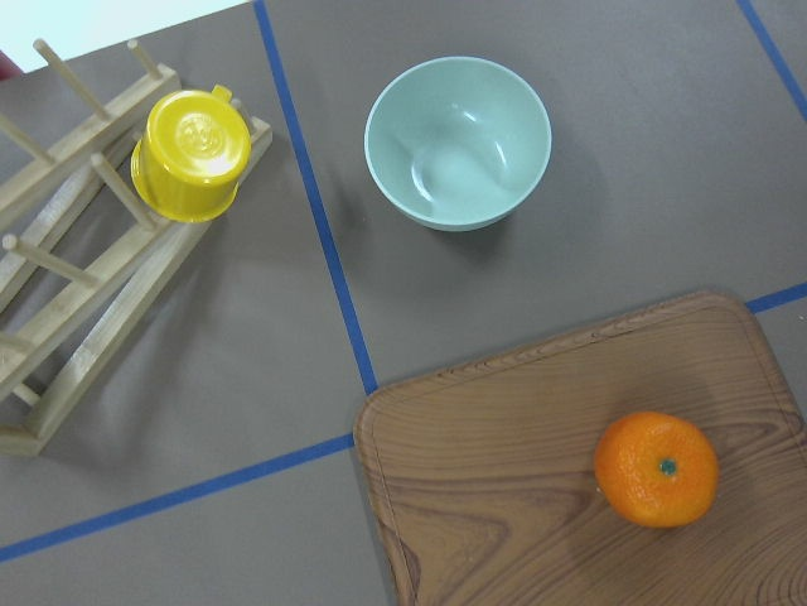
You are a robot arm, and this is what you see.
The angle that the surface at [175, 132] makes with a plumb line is 59 degrees.
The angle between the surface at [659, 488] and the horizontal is 11 degrees.
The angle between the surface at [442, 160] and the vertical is 88 degrees.
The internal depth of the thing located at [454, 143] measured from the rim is 5 cm.
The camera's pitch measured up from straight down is 16 degrees.
